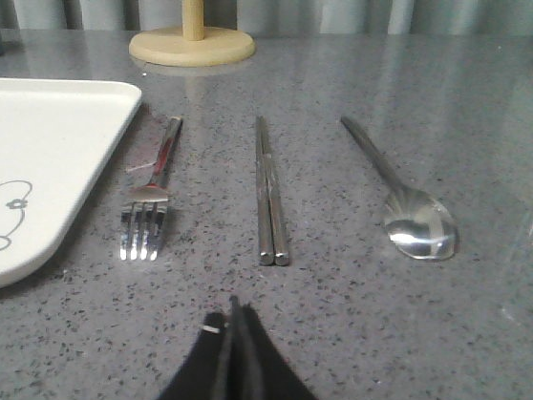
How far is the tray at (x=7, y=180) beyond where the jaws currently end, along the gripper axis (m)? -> Still 0.182m.
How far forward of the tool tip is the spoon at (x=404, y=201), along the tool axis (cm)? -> 16.3cm more.
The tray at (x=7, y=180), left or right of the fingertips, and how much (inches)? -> It comes to 5.4in left.
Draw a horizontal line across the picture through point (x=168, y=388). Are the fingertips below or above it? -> In the picture, the fingertips are above point (x=168, y=388).
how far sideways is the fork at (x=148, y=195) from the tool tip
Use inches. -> 1.8in left to line up with the fork at (x=148, y=195).
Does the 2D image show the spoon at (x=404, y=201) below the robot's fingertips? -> No.
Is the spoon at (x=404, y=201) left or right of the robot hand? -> Right, judging by the image.
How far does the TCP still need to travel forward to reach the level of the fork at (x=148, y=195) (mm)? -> About 141mm along the axis.
